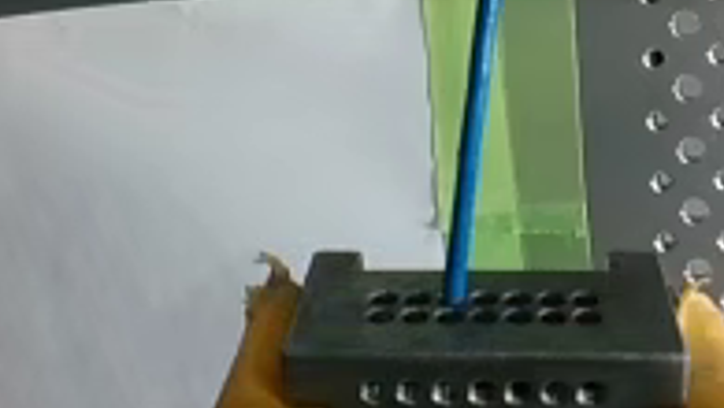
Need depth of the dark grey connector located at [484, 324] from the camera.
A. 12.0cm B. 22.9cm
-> A. 12.0cm
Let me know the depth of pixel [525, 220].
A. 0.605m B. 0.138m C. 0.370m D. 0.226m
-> C. 0.370m
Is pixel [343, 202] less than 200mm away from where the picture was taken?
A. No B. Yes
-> A. No
